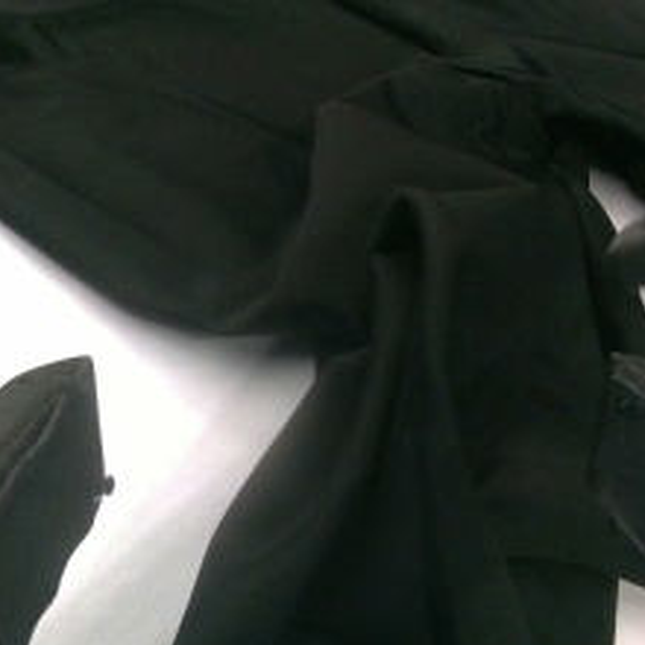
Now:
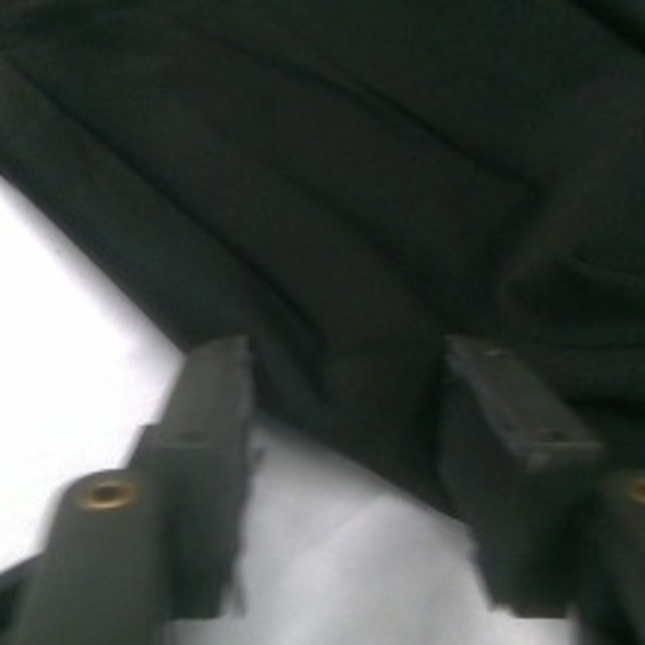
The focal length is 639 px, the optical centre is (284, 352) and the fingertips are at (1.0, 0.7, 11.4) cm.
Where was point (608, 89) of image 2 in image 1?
[390, 74]
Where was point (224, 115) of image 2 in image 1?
[105, 131]
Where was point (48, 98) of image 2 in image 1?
out of view
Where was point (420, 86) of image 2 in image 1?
[248, 92]
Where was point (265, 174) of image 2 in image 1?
[136, 164]
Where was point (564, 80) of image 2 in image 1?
[358, 73]
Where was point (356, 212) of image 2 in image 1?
[203, 180]
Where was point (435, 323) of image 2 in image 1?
[261, 241]
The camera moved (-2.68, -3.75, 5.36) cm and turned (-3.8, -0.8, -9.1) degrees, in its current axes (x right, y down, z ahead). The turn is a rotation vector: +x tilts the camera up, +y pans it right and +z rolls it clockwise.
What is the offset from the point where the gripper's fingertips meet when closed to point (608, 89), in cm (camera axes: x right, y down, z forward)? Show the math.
In image 1: (390, 74)
Lens distortion: small
Without the rotation = (390, 74) rotated by (3.8, 0.8, 9.1) degrees = (450, 43)
Parallax in x = 450 − 608 = -158 px
Pixels from centre = 450 − 284 = 166 px
Depth = (focal length × move right − pixels from centre × move ahead) ÷ parallax = (639 × (-2.68) − 166 × 5.36) ÷ (-158) = (-1712.52 − 889.76) ÷ (-158) = -2602.28 ÷ (-158) = 16.5 cm
Right of the camera = (x − centre x) × depth ÷ focal length = (608 − 284) × 16.5 ÷ 639 = 8.4 cm
Down from the camera = (y − centre y) × depth ÷ focal length = (89 − 352) × 16.5 ÷ 639 = -6.8 cm
Offset = (right, down, depth) − fingertips = (8.4, -6.8, 16.5) − (1.0, 0.7, 11.4) = (7.4, -7.5, 5.1) cm
Between the fingers? no
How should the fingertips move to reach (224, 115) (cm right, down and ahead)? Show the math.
In image 1: (105, 131)
Lens distortion: small
Without the rotation = (105, 131) rotated by (3.8, 0.8, 9.1) degrees = (151, 58)
Parallax in x = 151 − 224 = -73 px
Pixels from centre = 151 − 284 = -133 px
Depth = (focal length × move right − pixels from centre × move ahead) ÷ parallax = (639 × (-2.68) − (-133) × 5.36) ÷ (-73) = (-1712.52 − (-712.88)) ÷ (-73) = -999.64 ÷ (-73) = 13.7 cm
Right of the camera = (x − centre x) × depth ÷ focal length = (224 − 284) × 13.7 ÷ 639 = -1.3 cm
Down from the camera = (y − centre y) × depth ÷ focal length = (115 − 352) × 13.7 ÷ 639 = -5.1 cm
Offset = (right, down, depth) − fingertips = (-1.3, -5.1, 13.7) − (1.0, 0.7, 11.4) = (-2.3, -5.8, 2.3) cm
Between the fingers? no
